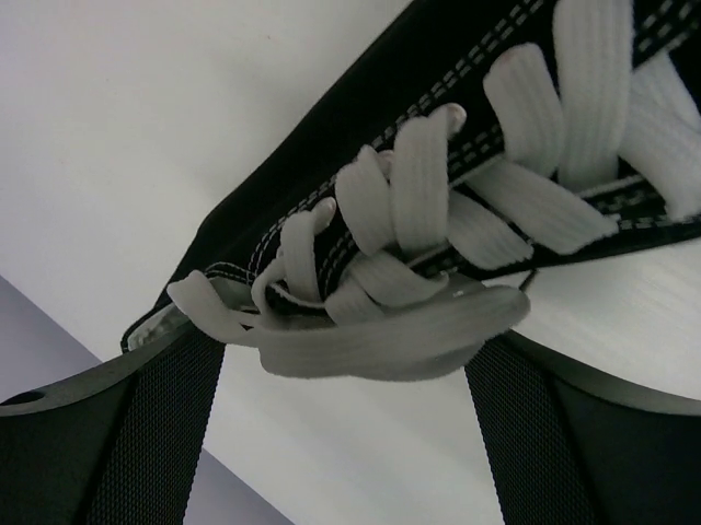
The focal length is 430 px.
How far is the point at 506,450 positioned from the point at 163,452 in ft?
0.274

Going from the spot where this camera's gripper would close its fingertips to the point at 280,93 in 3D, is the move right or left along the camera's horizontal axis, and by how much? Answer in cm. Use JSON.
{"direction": "left", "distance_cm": 2.4}

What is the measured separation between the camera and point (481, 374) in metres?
0.128

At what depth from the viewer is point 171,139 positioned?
0.205m

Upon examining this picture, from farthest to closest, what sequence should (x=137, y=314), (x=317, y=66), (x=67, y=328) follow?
(x=67, y=328)
(x=137, y=314)
(x=317, y=66)

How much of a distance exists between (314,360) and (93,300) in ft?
1.026

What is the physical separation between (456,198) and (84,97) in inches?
8.77

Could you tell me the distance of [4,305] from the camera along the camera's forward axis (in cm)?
42.7

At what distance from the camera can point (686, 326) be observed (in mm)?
136

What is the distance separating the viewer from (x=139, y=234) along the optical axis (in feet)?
0.848

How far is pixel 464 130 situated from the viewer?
84 mm

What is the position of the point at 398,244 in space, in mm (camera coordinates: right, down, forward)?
(9, -4, 87)

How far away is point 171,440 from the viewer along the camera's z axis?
0.102 metres

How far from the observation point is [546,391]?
8.7 cm

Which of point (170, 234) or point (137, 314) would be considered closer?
point (170, 234)

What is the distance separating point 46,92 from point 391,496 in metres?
0.310

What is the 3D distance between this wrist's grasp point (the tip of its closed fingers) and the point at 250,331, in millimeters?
52

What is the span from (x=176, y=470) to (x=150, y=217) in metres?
0.175

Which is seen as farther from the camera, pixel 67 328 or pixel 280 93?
pixel 67 328

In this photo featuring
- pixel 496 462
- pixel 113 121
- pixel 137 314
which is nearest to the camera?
pixel 496 462

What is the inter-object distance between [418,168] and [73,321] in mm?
400

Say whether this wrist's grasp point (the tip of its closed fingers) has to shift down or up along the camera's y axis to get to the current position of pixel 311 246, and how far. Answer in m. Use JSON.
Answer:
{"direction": "up", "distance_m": 0.022}

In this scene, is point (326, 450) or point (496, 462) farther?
point (326, 450)

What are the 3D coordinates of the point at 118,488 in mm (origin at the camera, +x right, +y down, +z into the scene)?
(-43, 42, 79)

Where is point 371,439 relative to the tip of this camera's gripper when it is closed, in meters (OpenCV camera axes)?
(0.015, 0.082, 0.098)

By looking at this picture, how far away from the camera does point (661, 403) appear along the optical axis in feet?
0.220

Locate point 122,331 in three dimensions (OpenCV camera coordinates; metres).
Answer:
(-0.183, 0.053, 0.340)
